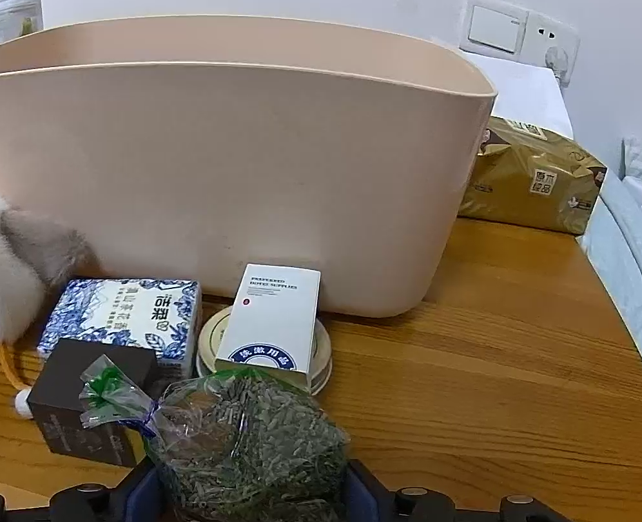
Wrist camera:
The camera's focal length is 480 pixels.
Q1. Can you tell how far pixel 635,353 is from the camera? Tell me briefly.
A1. The distance between the lens and pixel 635,353 is 25.3 cm.

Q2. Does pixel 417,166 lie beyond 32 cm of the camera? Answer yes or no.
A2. no

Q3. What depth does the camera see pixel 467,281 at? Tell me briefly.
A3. Pixel 467,281 appears at a camera distance of 27.9 cm.

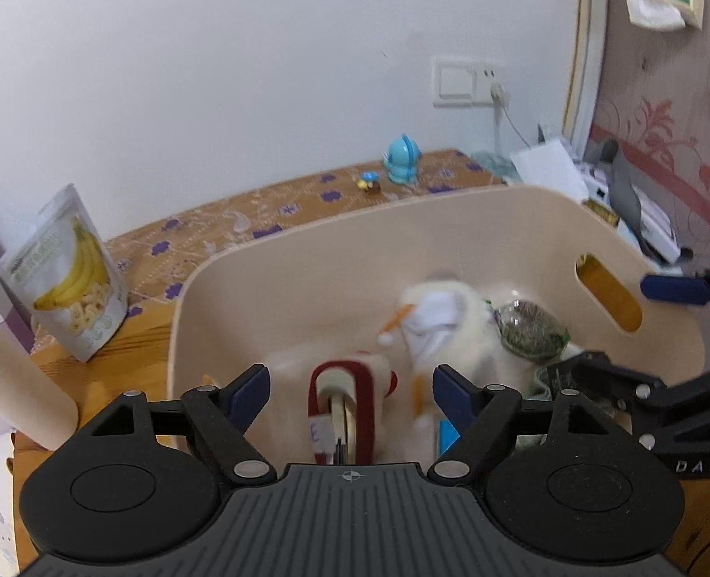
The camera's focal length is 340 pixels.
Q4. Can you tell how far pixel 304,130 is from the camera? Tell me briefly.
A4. The distance between the lens and pixel 304,130 is 46.3 cm.

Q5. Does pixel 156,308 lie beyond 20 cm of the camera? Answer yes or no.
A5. yes

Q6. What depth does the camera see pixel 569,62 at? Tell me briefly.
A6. Pixel 569,62 appears at a camera distance of 51.5 cm.

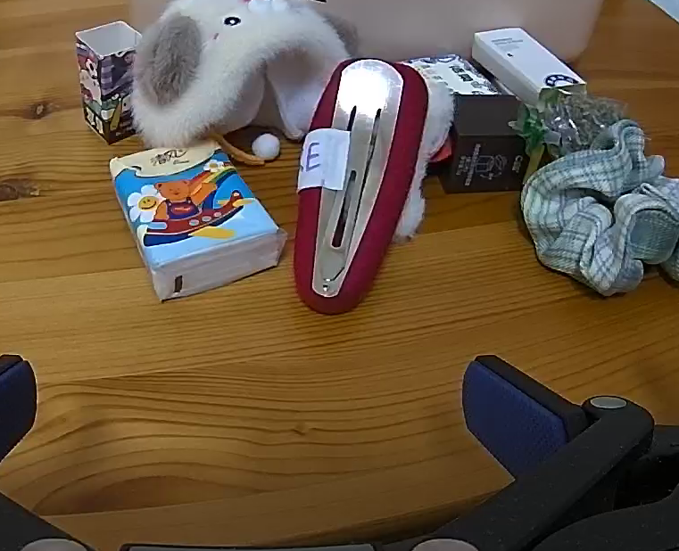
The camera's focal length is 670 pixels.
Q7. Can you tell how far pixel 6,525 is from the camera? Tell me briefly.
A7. The distance between the lens and pixel 6,525 is 6.5 cm.

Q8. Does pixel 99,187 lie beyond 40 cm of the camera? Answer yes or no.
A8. no

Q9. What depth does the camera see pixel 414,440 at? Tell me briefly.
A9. Pixel 414,440 appears at a camera distance of 20.5 cm.

